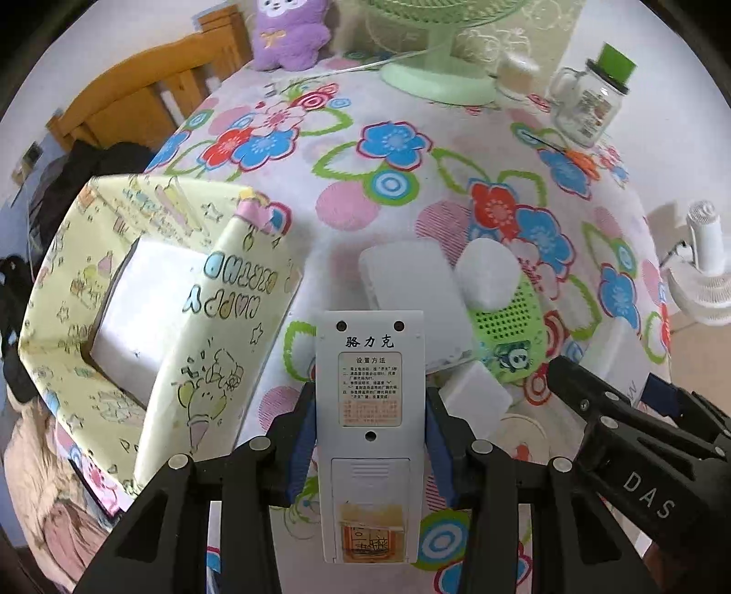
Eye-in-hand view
- how much further is pixel <172, 330> than pixel <160, 484> from the cam
- about 131 mm
- the depth at pixel <435, 197>?
- about 226 mm
- What's the camera depth reading for pixel <320, 326>?
- about 110 mm
